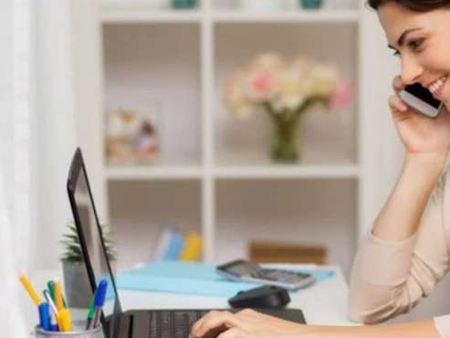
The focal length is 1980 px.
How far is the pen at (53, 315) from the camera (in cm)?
277.4
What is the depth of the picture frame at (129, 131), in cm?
505.8
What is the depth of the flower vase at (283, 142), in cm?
506.9
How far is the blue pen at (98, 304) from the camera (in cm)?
282.1
